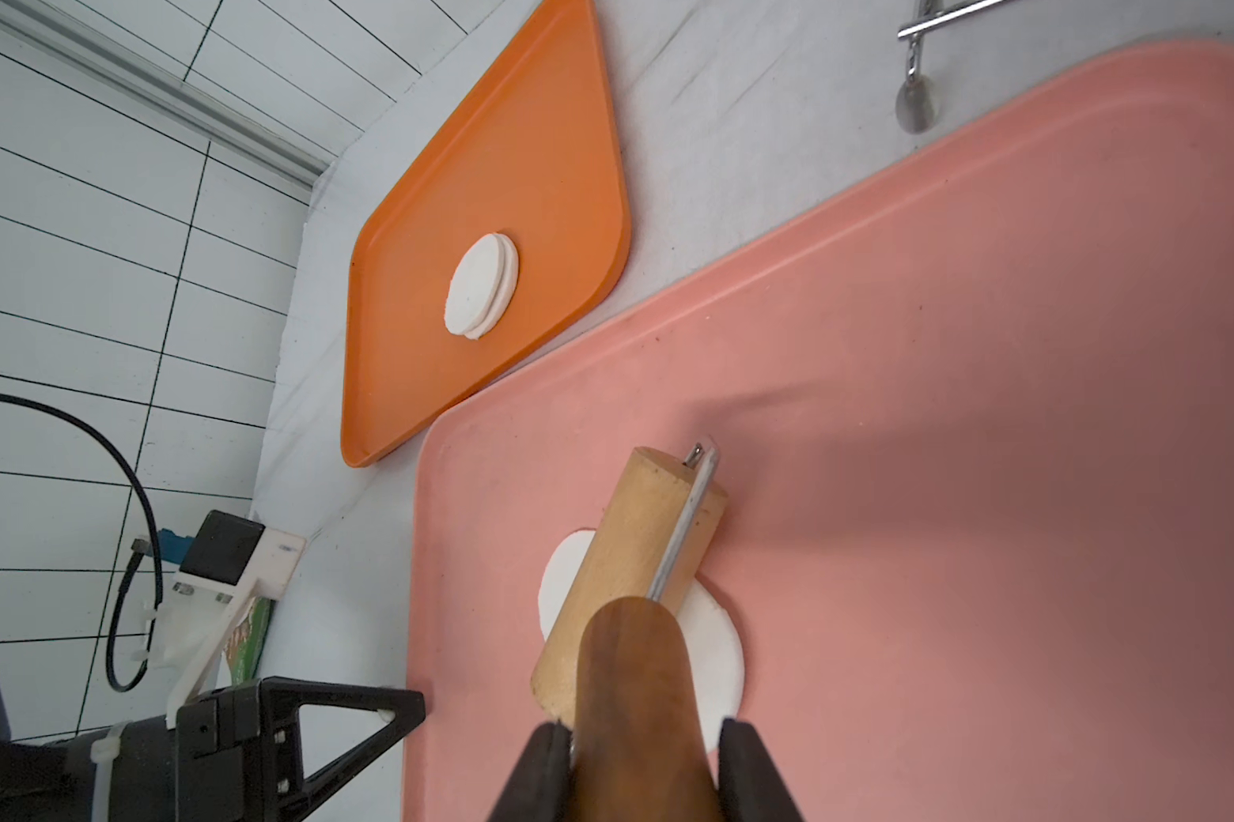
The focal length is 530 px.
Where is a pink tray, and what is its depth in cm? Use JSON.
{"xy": [1061, 466], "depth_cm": 13.9}
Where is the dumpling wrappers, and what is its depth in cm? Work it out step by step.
Position in the image: (480, 284)
Edge pixels: (457, 335), (507, 236)
Span in pixels = sqrt((507 - 457)^2 + (335 - 236)^2) = 111 px
Real span ≈ 6.2 cm
Depth = focal length * real span / span in pixels = 530 * 6.2 / 111 = 29.6 cm
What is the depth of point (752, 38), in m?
0.228
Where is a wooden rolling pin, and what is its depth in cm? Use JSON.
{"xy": [628, 566], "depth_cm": 17.3}
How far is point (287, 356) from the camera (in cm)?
57.9
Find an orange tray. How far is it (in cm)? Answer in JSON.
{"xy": [534, 139], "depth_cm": 32.3}
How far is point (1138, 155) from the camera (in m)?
0.139
